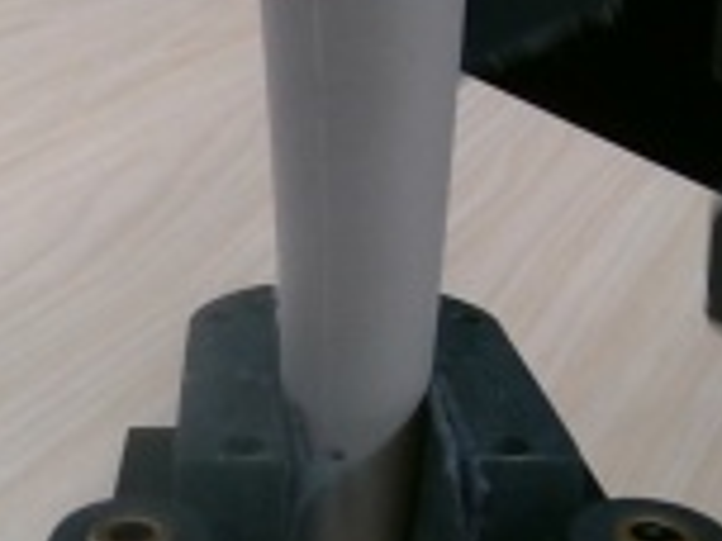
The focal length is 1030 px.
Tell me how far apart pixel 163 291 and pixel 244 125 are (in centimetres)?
12.3

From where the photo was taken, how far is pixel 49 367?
1.017 ft

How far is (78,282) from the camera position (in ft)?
1.128

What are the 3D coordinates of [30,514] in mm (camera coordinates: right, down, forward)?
(-89, 66, 266)

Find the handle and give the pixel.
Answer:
(363, 144)

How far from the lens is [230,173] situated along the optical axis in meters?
0.420

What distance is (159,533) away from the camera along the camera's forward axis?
0.069 metres

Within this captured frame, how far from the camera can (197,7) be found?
534 millimetres

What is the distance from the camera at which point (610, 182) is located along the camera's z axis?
49.6cm

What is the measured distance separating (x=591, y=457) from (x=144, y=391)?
0.147m

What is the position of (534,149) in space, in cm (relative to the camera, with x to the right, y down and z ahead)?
(8.0, -5.7, 50.3)

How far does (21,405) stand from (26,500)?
35 millimetres

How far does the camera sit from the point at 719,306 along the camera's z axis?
0.445ft

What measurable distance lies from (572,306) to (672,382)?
4.7cm

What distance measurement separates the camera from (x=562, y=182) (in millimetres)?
486
